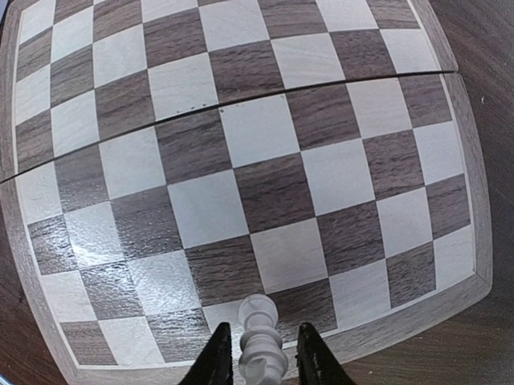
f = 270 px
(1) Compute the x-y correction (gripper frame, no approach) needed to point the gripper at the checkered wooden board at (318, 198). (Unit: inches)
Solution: It's 0.9 inches right and 1.4 inches up.
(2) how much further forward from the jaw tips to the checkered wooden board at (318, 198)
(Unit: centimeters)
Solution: 4.6 centimeters ahead.
